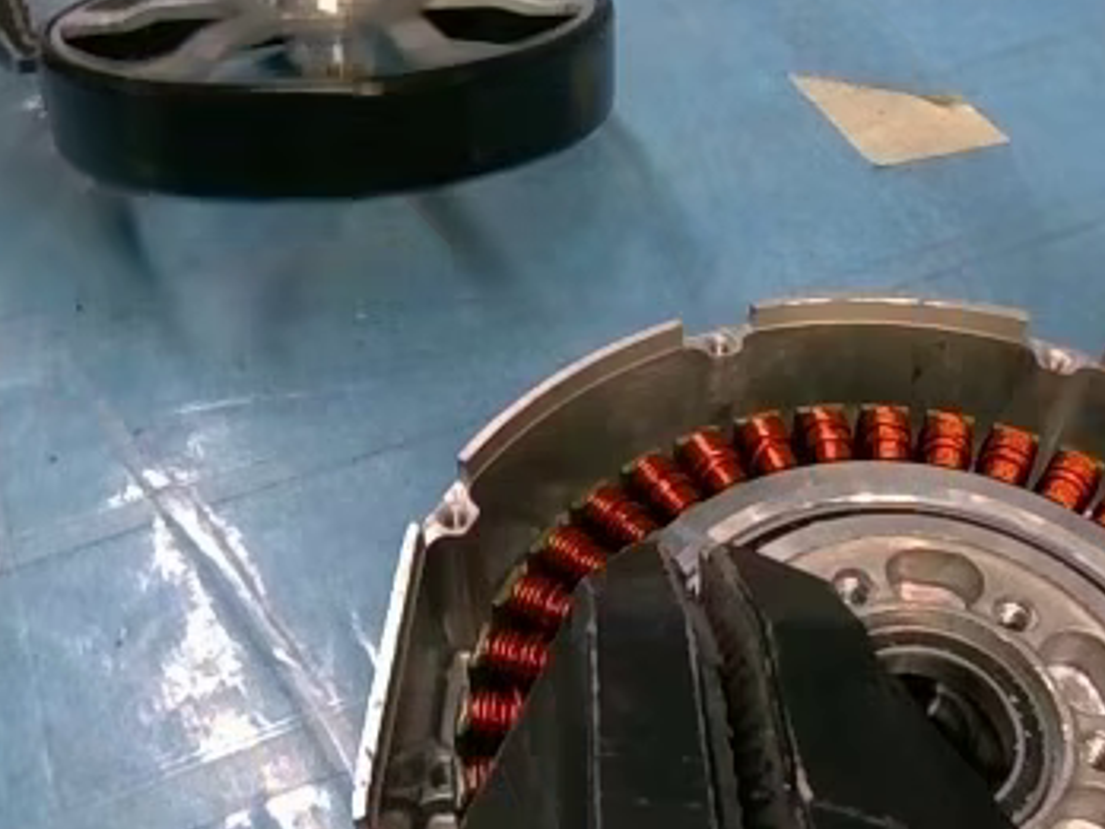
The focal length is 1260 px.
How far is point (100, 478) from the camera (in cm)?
16.5
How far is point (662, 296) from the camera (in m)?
0.190
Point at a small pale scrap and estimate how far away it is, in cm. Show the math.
Location: (890, 125)
Opposite edges: (831, 118), (1004, 142)
Span in pixels = √((1004 - 831)² + (142 - 118)²) = 175 px
True span ≈ 3.0 cm
Depth = focal length × true span / span in pixels = 1260 × 3.0 / 175 = 21.6 cm
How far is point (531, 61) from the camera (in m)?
0.171
